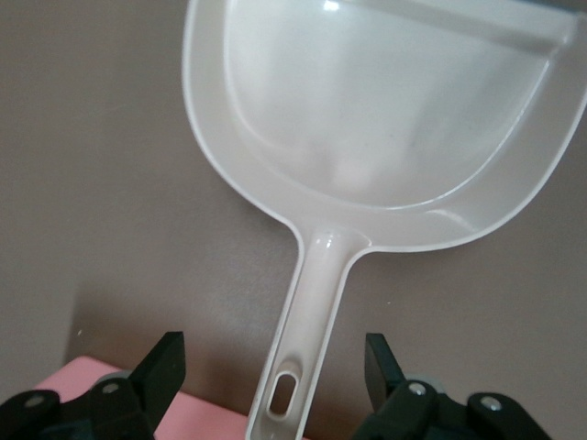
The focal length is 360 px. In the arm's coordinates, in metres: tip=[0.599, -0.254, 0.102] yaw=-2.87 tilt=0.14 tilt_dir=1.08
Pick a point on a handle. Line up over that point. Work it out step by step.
Handle: pixel (321, 292)
Spot straight below the gripper: (285, 315)
Gap right in the picture ≈ 0.021 m
Gap up in the picture ≈ 0.014 m
Picture right, in the arm's axes = (cos(yaw), sin(yaw)) = (cos(-2.87), sin(-2.87)) = (-0.963, -0.268)
Picture up, in the arm's axes = (-sin(yaw), cos(yaw)) = (0.268, -0.963)
Move = gap right × picture right + gap up × picture up = 0.021 × (-0.963, -0.268) + 0.014 × (0.268, -0.963) = (-0.016, -0.019) m
Goal = tip + move = (0.599, -0.254) + (-0.016, -0.019) = (0.583, -0.273) m
Length of the move = √((-0.016)² + (-0.019)²) = 0.025 m
Lined up already (within 0.02 m)? 0.025 ≥ 0.02, so no
